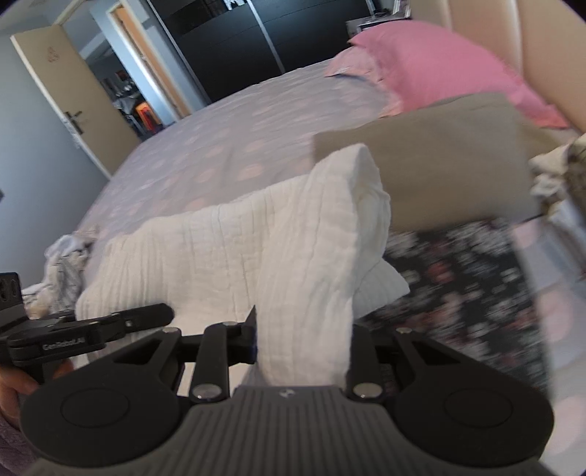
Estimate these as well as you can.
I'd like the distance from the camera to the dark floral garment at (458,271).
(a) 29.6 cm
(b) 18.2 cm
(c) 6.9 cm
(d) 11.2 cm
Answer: (a)
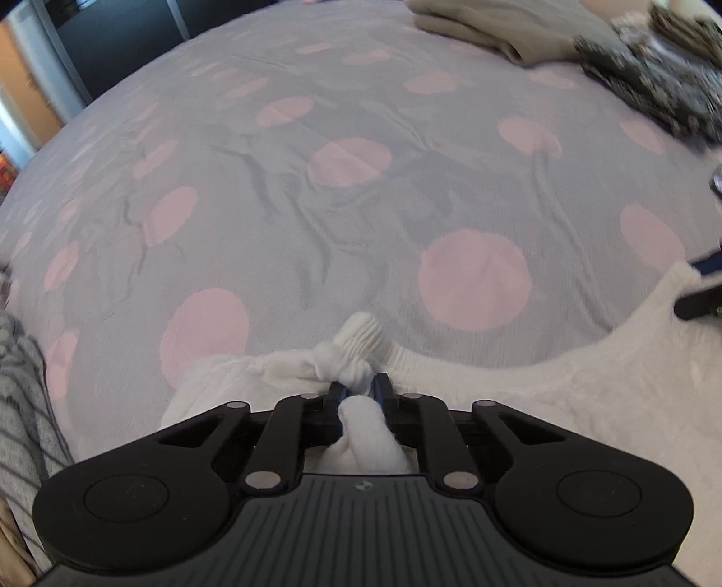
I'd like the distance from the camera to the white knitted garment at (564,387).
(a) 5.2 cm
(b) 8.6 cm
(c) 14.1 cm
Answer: (c)
